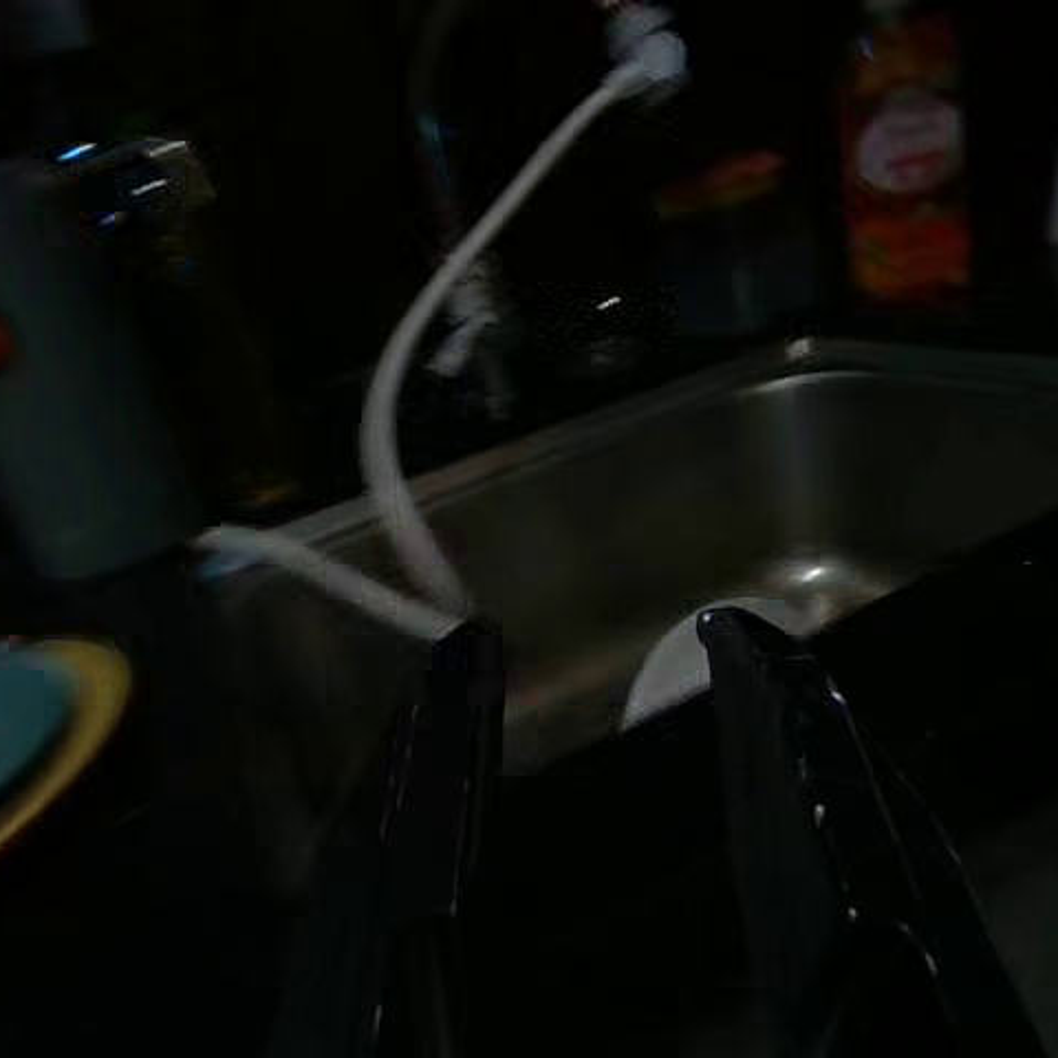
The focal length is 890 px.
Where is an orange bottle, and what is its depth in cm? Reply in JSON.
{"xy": [902, 109], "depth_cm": 65.9}
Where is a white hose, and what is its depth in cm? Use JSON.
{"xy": [417, 560], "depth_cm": 46.9}
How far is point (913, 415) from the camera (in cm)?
63.7
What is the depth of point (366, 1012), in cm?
6.0
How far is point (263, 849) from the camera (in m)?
0.271
